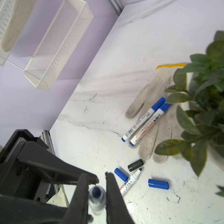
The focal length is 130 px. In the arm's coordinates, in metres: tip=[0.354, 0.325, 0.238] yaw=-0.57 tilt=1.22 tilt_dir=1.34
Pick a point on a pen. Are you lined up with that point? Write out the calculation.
Pen: at (97, 195)
Where the gripper would land if it went straight down: (175, 193)
Offset right in the picture ≈ 0.011 m (measured in the arm's xy plane; from this camera angle, the point appears left of the landing spot)
Offset up in the picture ≈ -0.010 m
Picture right, in the arm's axes = (cos(yaw), sin(yaw)) = (cos(-0.57), sin(-0.57)) = (0.842, -0.540)
Picture up, in the arm's axes = (-sin(yaw), cos(yaw)) = (0.540, 0.842)
Move = offset right * picture right + offset up * picture up = 0.011 * (0.842, -0.540) + (-0.010) * (0.540, 0.842) = (0.004, -0.014) m
New position = tip + move = (0.354, 0.325) + (0.004, -0.014) = (0.358, 0.311) m
Length of the move = sqrt(0.004^2 + (-0.014)^2) = 0.015 m
Lined up (within 0.02 m)? 0.015 < 0.02, so yes
